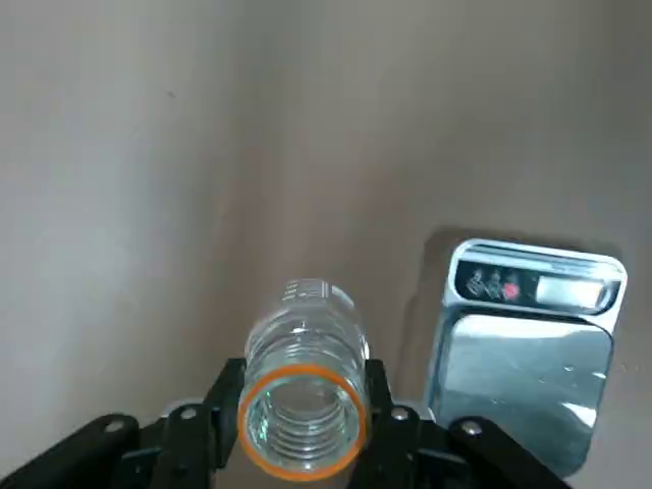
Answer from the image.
How much distance separates the camera from the spot at (24,312)? (in m) Format: JSON Answer: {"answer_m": 0.345}
How much distance separates the camera from the spot at (611,266)? (in m) Format: JSON Answer: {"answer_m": 0.330}
How much distance separates the camera from the spot at (212,188)? (in m) Format: JSON Answer: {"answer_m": 0.326}
